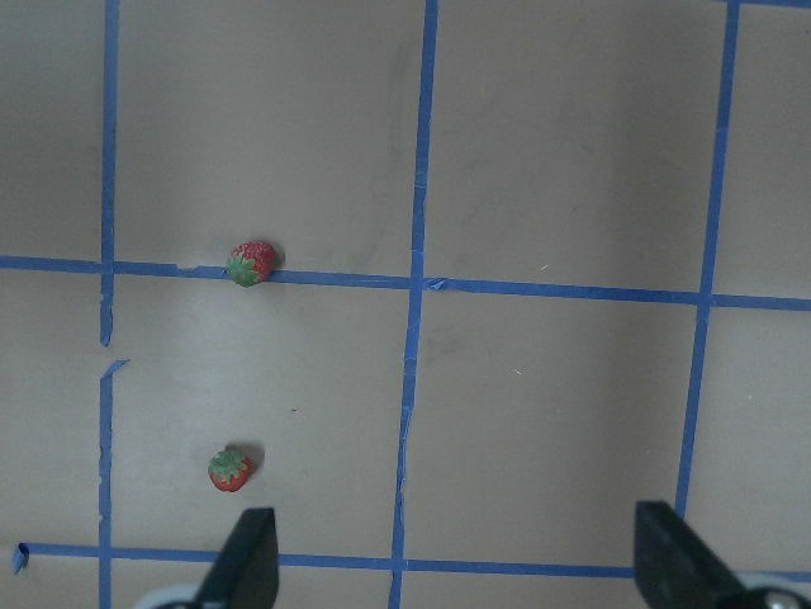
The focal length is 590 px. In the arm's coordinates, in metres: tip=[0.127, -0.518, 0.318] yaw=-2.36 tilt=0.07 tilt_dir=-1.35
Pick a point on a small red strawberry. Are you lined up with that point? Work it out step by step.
Small red strawberry: pixel (249, 265)
Spot straight below the gripper: (411, 361)
Gap right in the image: about -0.120 m
Gap up in the image: about 0.079 m
Image right, in the arm's axes = (cos(yaw), sin(yaw)) = (cos(-2.36), sin(-2.36)) = (-0.710, -0.704)
Image up, in the arm's axes = (-sin(yaw), cos(yaw)) = (0.704, -0.710)
Move = gap right * image right + gap up * image up = -0.120 * (-0.710, -0.704) + 0.079 * (0.704, -0.710) = (0.141, 0.028) m
Target = tip + move = (0.127, -0.518) + (0.141, 0.028) = (0.268, -0.490) m
Distance to move = sqrt(0.141^2 + 0.028^2) = 0.144 m
Lined up (within 0.02 m)? 0.144 >= 0.02, so no
